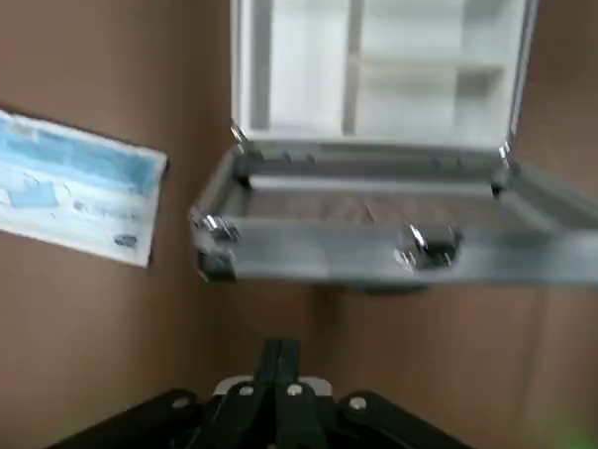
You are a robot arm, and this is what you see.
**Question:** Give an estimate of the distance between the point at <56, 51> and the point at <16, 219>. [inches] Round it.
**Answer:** 8 in.

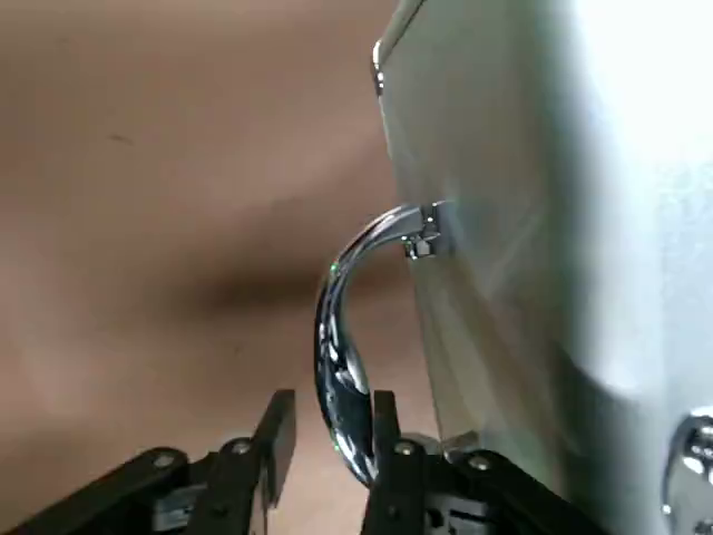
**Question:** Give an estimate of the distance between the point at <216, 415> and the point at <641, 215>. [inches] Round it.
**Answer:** 16 in.

